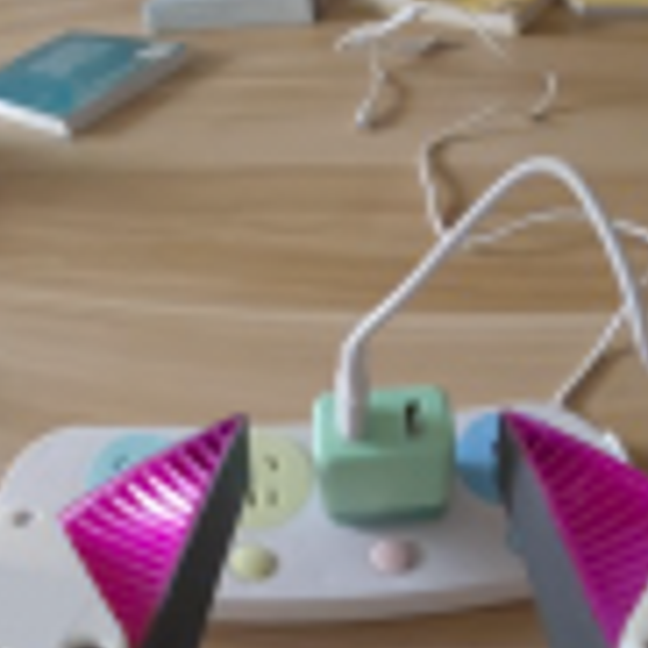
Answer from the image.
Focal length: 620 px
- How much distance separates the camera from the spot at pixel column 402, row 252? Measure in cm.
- 35.1 cm
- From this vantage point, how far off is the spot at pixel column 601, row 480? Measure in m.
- 0.119 m
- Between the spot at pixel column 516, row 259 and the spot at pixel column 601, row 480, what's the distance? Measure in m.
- 0.230 m
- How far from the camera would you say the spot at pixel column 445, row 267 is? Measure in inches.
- 13.3 in
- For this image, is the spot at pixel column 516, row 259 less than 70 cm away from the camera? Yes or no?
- yes
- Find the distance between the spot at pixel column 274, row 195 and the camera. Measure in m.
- 0.405 m
